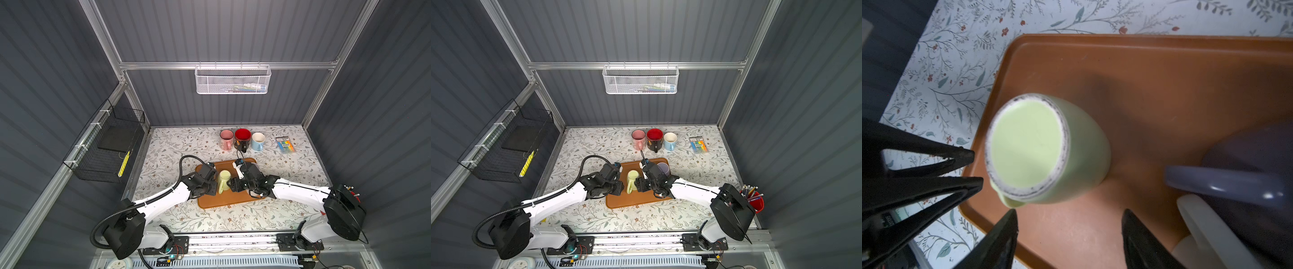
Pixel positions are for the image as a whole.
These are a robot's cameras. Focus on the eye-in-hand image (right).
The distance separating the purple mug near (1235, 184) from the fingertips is 9.3 centimeters.
